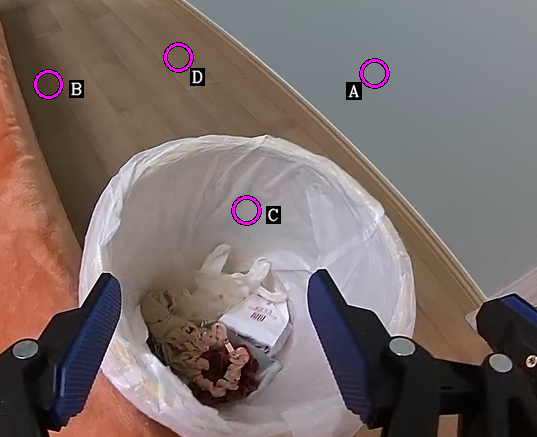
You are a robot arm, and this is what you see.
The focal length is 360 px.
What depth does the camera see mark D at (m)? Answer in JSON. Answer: {"answer_m": 1.158}
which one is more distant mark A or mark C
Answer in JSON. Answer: {"answer": "mark A"}
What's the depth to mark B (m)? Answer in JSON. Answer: {"answer_m": 0.947}
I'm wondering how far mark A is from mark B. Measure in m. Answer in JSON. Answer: {"answer_m": 0.991}
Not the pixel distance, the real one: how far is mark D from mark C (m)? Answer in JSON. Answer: {"answer_m": 0.994}
